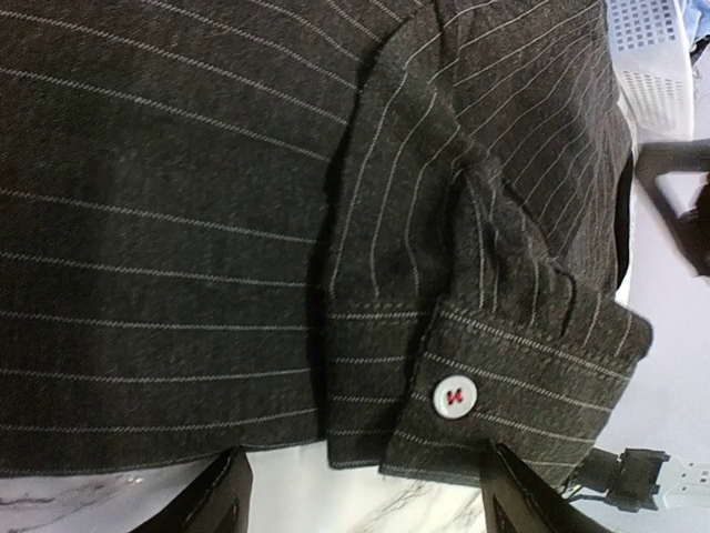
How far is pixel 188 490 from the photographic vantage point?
0.067 meters

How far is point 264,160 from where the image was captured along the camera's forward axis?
85mm

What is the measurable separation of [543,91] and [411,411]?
15.3cm

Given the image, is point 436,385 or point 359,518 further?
point 359,518

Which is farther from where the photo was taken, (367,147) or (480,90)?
(480,90)

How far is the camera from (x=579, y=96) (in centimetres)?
16.7

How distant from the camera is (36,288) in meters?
0.054

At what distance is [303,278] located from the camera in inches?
3.81

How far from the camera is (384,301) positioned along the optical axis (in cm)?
9.9

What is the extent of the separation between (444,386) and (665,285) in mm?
679

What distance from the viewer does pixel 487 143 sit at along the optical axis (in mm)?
142

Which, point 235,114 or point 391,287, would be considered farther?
point 391,287

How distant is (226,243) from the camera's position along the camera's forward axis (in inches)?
3.23

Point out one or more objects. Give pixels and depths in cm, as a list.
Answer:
- white button (453, 398): 9.8 cm
- white lattice basket (656, 51): 27.9 cm

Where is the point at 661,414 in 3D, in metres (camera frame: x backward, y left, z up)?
(-0.512, -0.562, -0.264)

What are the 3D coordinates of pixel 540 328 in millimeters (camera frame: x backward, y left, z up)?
(-97, -51, -15)

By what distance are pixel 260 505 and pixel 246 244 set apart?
8.2cm
